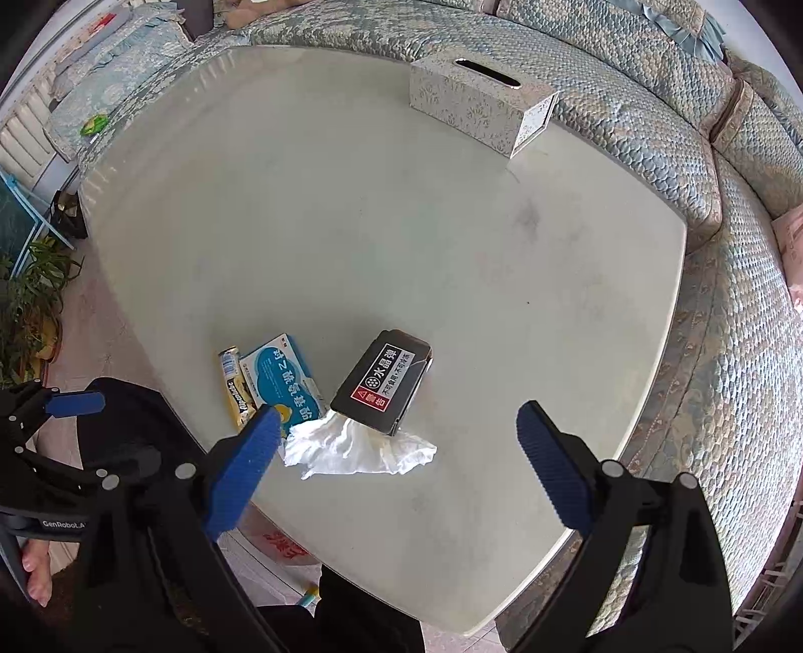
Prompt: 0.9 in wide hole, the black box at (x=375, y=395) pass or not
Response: no

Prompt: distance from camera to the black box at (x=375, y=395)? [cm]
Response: 22.9 cm

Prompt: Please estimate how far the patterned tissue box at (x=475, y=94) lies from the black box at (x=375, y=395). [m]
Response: 0.376 m

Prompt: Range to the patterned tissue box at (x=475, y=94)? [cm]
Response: 31.1 cm

